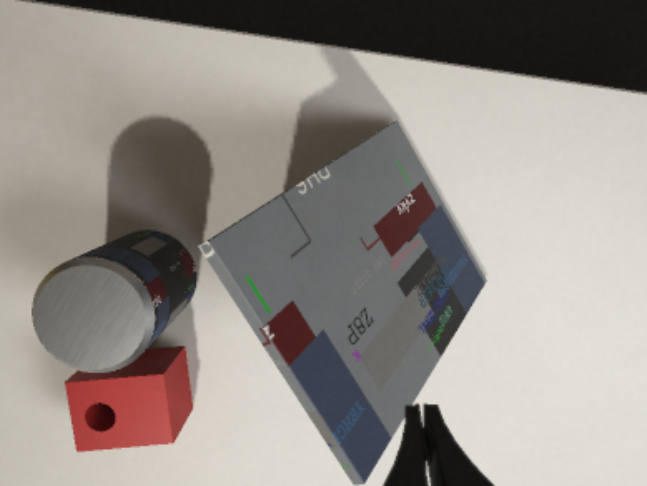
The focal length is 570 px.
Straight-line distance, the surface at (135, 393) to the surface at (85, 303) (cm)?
10 cm
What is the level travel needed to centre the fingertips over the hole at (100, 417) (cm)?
23 cm
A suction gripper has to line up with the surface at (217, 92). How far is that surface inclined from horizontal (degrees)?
0°
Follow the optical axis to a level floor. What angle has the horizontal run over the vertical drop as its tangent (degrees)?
11°
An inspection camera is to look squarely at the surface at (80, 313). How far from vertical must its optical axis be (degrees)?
0°
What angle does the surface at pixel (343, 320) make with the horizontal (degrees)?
55°
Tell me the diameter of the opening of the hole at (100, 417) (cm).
2 cm
